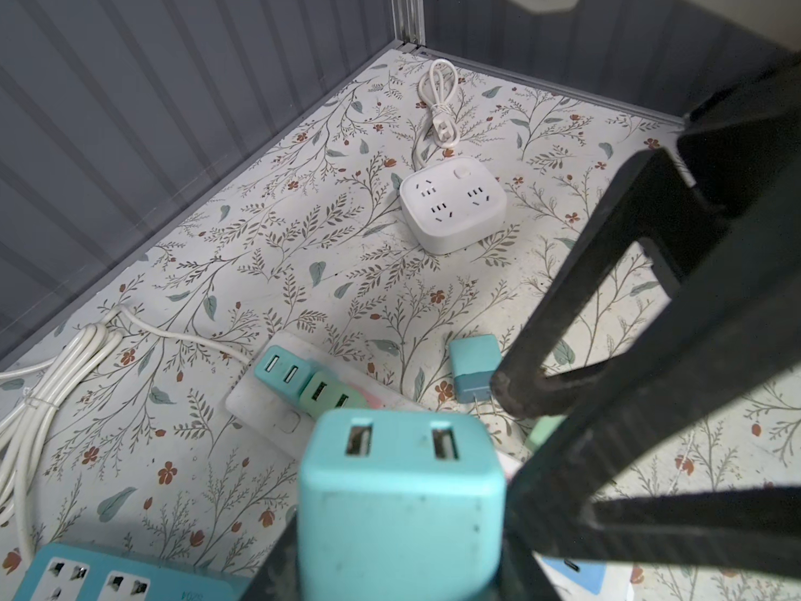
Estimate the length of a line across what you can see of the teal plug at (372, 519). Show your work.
Real span ≈ 3.8 cm
Edges: (297, 517), (502, 525)
Apparent span = √((502 - 297)² + (525 - 517)²) = 205 px
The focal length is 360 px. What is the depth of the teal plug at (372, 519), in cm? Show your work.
Distance from the camera = focal length · real span / apparent span = 360 · 3.8 / 205 = 6.7 cm
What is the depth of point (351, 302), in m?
0.369
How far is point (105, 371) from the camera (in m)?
0.367
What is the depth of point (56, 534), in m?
0.296
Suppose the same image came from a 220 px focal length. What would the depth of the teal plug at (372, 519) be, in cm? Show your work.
Distance from the camera = focal length · real span / apparent span = 220 · 3.8 / 205 = 4.1 cm
